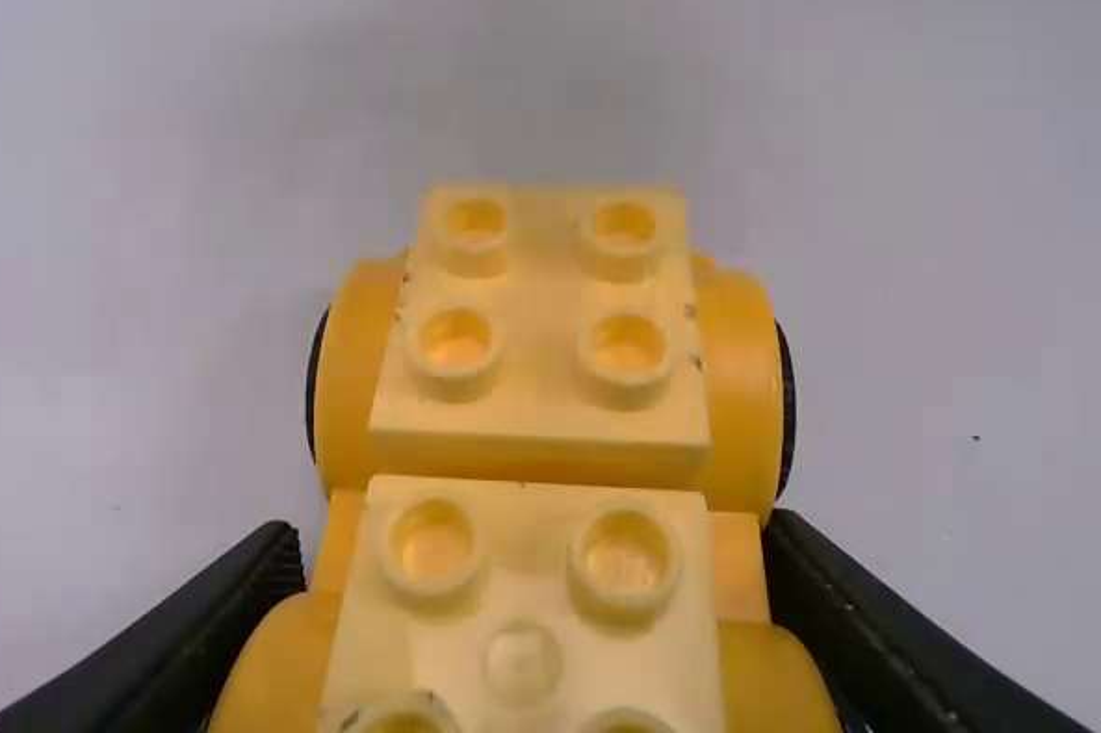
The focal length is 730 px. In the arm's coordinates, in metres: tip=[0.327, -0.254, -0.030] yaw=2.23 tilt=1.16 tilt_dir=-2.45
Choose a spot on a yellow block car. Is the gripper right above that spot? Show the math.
Yellow block car: at (543, 461)
Where the gripper would land: (526, 557)
Offset right in the picture ≈ 0.004 m
Offset up in the picture ≈ -0.002 m
Picture right, in the arm's axes = (cos(yaw), sin(yaw)) = (cos(2.23), sin(2.23)) = (-0.612, 0.790)
Picture up, in the arm's axes = (-sin(yaw), cos(yaw)) = (-0.790, -0.612)
Move = offset right * picture right + offset up * picture up = 0.004 * (-0.612, 0.790) + (-0.002) * (-0.790, -0.612) = (-0.001, 0.004) m
New position = tip + move = (0.327, -0.254) + (-0.001, 0.004) = (0.326, -0.250) m
Length of the move = sqrt((-0.001)^2 + 0.004^2) = 0.004 m
Lined up (within 0.02 m)? 0.004 < 0.02, so yes
